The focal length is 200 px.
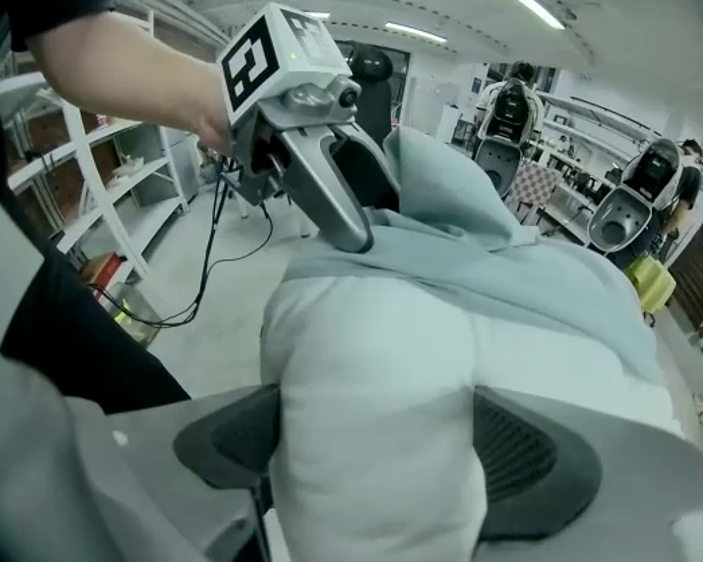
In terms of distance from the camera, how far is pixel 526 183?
5.006 feet

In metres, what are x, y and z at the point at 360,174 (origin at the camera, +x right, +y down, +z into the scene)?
(0.007, -0.094, 0.168)

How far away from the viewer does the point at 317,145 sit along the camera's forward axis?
0.130 metres

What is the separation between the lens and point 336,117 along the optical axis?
0.478 ft

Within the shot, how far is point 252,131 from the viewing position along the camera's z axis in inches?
4.63

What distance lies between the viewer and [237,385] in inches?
30.67

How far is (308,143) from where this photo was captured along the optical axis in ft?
0.412

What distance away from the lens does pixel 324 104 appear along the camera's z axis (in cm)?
13.1

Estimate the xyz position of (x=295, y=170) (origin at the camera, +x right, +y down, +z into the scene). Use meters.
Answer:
(-0.040, -0.076, 0.130)

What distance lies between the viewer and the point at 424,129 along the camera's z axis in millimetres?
4514

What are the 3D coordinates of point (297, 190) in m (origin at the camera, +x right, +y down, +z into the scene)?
(-0.039, -0.065, 0.139)

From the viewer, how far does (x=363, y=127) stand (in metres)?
0.818
